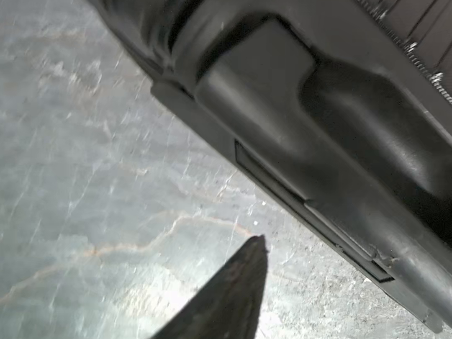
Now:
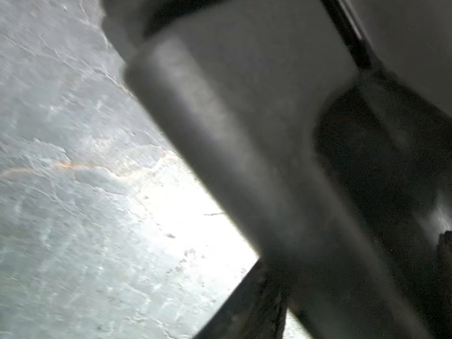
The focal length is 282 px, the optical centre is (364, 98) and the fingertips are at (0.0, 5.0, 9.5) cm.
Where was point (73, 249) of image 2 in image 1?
[108, 330]
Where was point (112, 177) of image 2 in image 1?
[134, 250]
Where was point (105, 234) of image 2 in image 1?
[137, 307]
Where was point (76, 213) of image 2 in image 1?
[106, 294]
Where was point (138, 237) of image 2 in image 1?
[168, 300]
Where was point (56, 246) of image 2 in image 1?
[92, 332]
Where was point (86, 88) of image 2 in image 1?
[97, 178]
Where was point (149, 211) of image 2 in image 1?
[173, 272]
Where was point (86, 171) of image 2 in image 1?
[110, 252]
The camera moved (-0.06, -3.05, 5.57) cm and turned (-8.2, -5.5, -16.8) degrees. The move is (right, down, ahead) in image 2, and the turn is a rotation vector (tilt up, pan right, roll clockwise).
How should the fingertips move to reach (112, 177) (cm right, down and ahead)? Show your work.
Match in image 1: (134, 250)
Lens distortion: small
With the camera's turn undone = (134, 250) rotated by (8.2, 5.5, 16.8) degrees = (161, 134)
Shift in x = 161 - 112 = 49 px
Pixels from centre = 161 - 364 = -203 px
Depth = (focal length * move right - pixels from centre * move ahead) / shift = (282 * (-0.06) - (-203) * 5.57) / 49 = (-16.92 - (-1130.71)) / 49 = 1113.79 / 49 = 22.7 cm
Right of the camera ~ -20.3 cm
Down from the camera ~ 6.0 cm
From the fingertips = (right, down, depth) - fingertips = (-20.3, 6.0, 22.7) - (0.0, 5.0, 9.5) = (-20.3, 1.0, 13.2) cm
Between the fingers? no
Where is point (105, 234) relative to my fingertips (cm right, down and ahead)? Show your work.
Match in image 1: (137, 307)
Lens distortion: small, but non-square pixels can throw off triangulation
Depth ~ 22.3 cm
Right of the camera ~ -20.6 cm
Down from the camera ~ 10.2 cm
From the fingertips = (right, down, depth) - fingertips = (-20.6, 10.2, 22.3) - (0.0, 5.0, 9.5) = (-20.6, 5.2, 12.8) cm
Between the fingers? no
